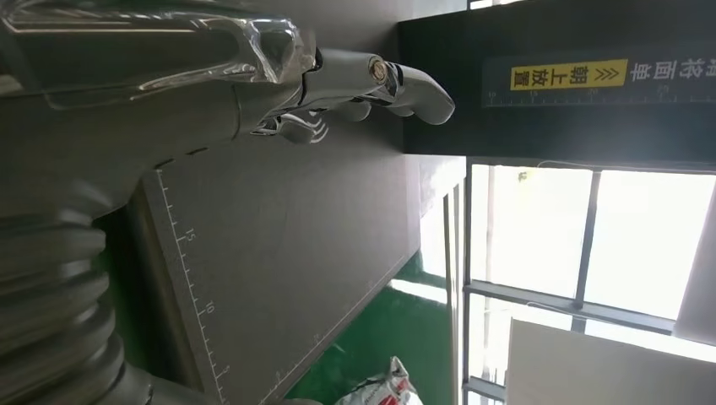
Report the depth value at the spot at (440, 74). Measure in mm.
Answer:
408
